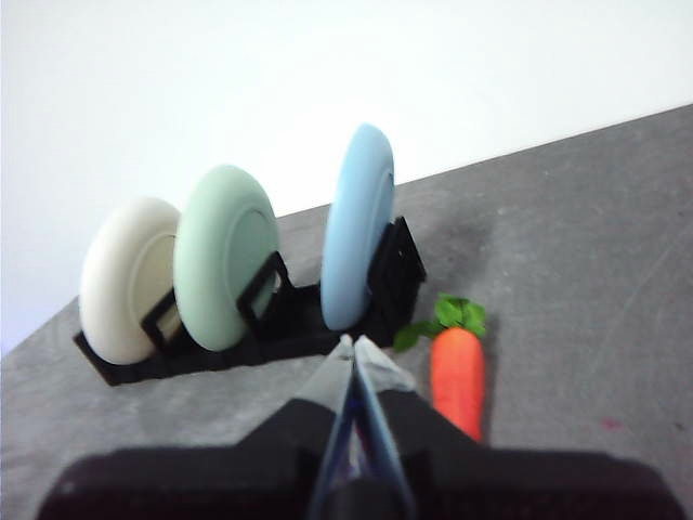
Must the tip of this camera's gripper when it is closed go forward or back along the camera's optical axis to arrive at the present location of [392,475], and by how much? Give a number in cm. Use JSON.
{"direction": "back", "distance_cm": 5.4}

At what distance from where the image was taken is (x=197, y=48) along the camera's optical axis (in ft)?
2.554

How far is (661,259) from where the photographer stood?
0.418 metres

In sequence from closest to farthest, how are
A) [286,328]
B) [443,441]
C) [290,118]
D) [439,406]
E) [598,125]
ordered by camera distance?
1. [443,441]
2. [439,406]
3. [286,328]
4. [598,125]
5. [290,118]

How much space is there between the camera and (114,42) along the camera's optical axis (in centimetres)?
80.2

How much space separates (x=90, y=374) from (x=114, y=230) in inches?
10.38

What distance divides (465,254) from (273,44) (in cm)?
45.3

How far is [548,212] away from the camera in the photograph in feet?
1.822

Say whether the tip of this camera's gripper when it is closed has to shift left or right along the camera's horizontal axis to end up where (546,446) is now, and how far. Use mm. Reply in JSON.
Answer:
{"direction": "right", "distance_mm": 122}

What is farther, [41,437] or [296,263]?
[296,263]

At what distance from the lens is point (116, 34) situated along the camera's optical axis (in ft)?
2.603

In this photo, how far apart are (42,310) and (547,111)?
1104 millimetres

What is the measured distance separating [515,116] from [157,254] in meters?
0.528

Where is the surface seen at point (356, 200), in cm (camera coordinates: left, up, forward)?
(-0.1, 4.5, 38.1)

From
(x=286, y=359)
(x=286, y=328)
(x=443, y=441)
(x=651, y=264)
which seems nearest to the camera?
(x=443, y=441)

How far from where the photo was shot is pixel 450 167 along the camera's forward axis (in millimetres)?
784

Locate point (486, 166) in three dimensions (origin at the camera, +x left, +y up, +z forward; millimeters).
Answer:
(-198, 139, 737)

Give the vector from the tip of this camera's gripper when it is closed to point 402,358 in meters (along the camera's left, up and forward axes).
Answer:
(-0.043, -0.064, 0.307)

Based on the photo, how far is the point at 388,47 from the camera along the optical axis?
71.3 cm

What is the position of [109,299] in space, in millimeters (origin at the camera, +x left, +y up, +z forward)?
(244, -41, 489)

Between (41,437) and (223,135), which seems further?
(223,135)

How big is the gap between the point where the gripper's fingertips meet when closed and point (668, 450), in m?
0.248

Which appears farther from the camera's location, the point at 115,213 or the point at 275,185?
the point at 275,185

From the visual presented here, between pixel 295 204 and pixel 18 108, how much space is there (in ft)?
1.781

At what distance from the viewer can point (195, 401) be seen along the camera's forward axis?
1.665 ft

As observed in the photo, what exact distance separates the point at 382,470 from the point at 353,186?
1.000 ft

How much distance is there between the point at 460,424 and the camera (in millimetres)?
324
